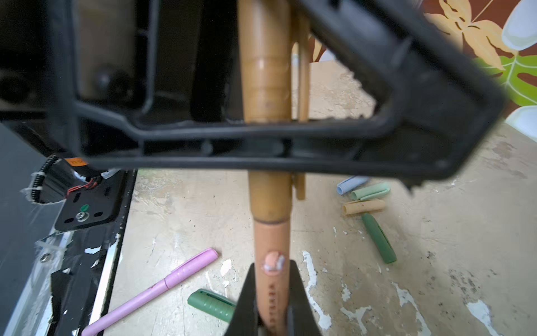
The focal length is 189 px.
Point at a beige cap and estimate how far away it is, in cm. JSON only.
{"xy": [362, 207], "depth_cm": 25.7}
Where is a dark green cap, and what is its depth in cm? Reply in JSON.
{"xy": [379, 239], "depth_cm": 23.2}
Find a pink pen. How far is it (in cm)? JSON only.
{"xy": [154, 290], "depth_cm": 20.2}
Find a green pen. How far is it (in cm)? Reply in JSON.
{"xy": [210, 304], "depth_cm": 19.3}
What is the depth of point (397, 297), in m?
0.20
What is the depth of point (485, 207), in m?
0.27
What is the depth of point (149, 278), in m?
0.22
